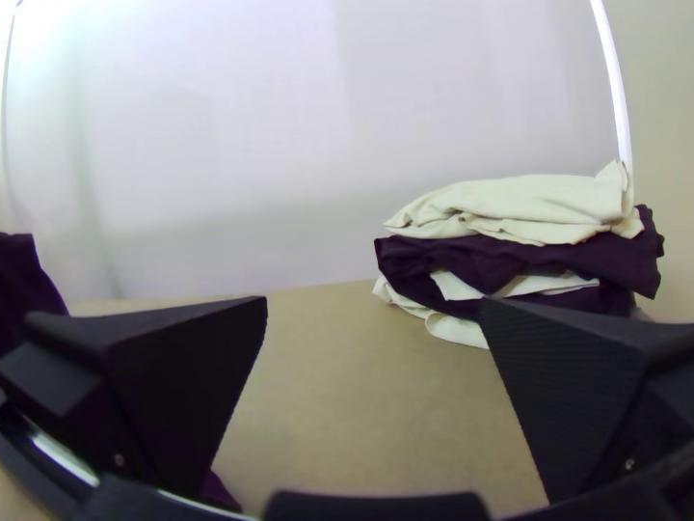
[request] I'd like the distance from the camera to point <493, 37>.
a) 22.8 cm b) 106.1 cm c) 49.2 cm
[reply] c
[request] Distance of point <262, 133> from the lens?
a) 61.4 cm b) 30.1 cm
[reply] a
[request] Roughly how far is point <262, 133> from point <391, 213> in the actual scene?
a) 19.7 cm b) 30.5 cm
[reply] b
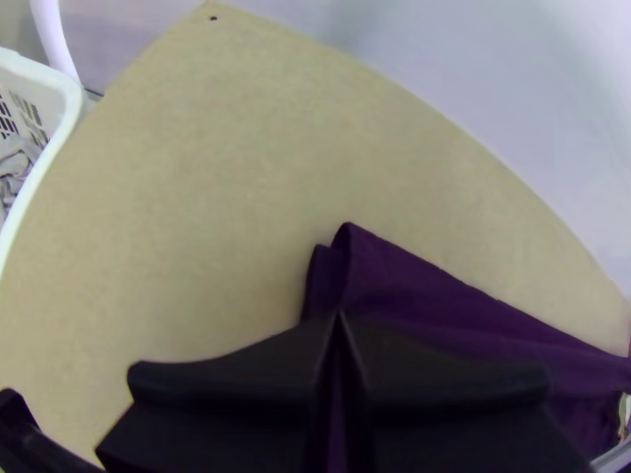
[request] I'd like the distance from the camera to point <166, 81>.
a) 17.8 cm b) 76.1 cm c) 8.6 cm d) 36.8 cm
[reply] a
[request] Distance of point <360, 255> from the lens?
a) 26.0 cm b) 18.5 cm
[reply] b
[request] Roughly how far is point <88, 173> from point <166, 81> in the actual scene?
a) 18.8 cm b) 12.6 cm c) 8.5 cm d) 5.7 cm
[reply] c
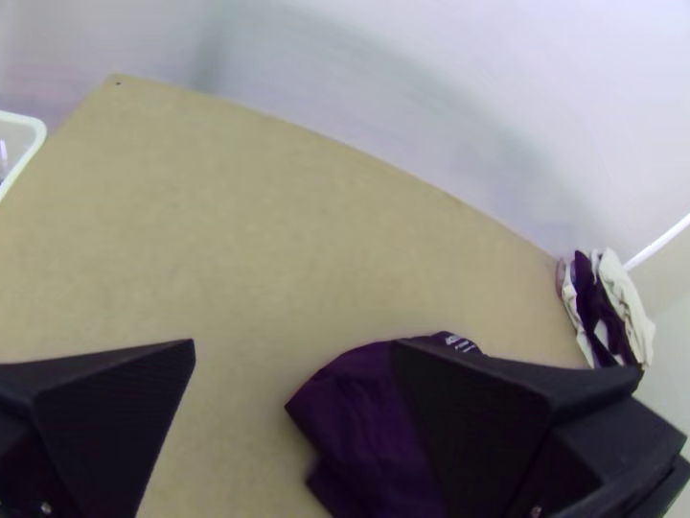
[request] I'd like the distance from the camera to point <465, 332>.
a) 80.7 cm b) 20.6 cm c) 40.8 cm
[reply] c
[request] Distance of point <294, 192> from the lens?
a) 21.4 cm b) 38.5 cm
[reply] b
[request] Roughly how far is point <209, 243> from point <294, 192> in the actual scene?
a) 39.8 cm b) 22.6 cm c) 12.9 cm
[reply] c
